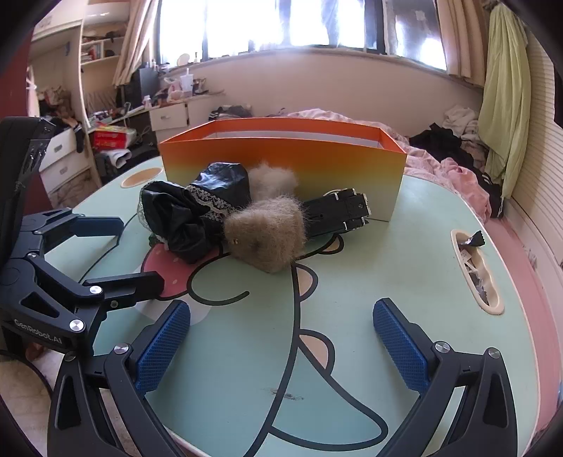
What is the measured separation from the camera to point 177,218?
0.131m

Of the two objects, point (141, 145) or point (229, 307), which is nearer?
point (229, 307)

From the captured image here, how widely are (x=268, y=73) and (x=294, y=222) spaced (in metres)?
1.504

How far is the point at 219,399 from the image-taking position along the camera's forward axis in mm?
83

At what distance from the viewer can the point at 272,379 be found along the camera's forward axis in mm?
92

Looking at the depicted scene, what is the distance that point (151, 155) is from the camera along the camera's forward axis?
4.344 ft

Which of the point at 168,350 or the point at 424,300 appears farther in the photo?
the point at 424,300

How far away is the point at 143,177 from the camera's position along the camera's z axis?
299 mm

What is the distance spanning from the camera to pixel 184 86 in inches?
39.89

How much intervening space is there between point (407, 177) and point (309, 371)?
0.316 metres

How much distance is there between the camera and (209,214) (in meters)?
0.143

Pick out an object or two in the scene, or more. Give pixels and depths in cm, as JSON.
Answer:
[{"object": "studded black strap", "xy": [337, 210], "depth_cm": 15.4}]

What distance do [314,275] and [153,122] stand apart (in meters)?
1.655

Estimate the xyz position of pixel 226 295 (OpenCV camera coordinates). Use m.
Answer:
(-0.033, 0.031, 0.132)

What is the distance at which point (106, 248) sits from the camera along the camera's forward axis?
16.5cm

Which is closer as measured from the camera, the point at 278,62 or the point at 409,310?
the point at 409,310

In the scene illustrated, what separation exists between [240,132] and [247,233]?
8.86 inches

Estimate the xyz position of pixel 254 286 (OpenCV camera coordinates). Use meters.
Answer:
(-0.016, 0.026, 0.138)
